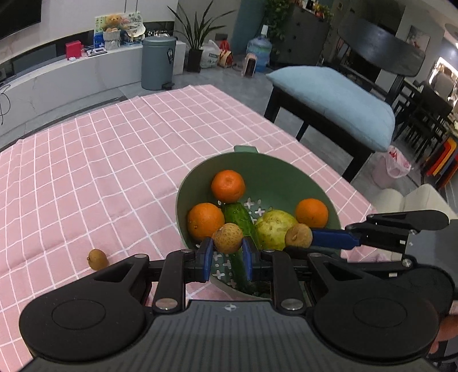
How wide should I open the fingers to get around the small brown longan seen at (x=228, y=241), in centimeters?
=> 2.2 centimeters
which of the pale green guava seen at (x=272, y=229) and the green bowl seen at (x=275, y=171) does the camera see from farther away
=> The green bowl
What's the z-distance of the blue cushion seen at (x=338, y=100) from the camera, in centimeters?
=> 52.4 centimeters
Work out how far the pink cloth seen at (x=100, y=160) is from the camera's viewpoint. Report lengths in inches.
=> 13.1 inches
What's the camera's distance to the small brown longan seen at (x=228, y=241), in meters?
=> 0.144 meters
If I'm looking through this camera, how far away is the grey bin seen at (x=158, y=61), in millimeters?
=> 1256 millimeters
